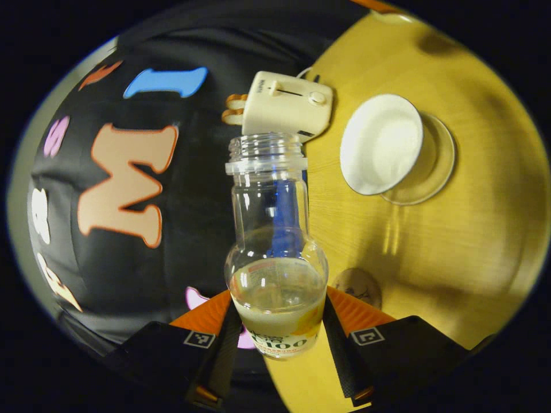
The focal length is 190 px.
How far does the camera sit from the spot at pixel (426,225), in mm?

121

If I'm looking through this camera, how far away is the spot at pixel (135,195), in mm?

384

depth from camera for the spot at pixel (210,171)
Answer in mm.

445

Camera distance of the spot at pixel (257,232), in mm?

86

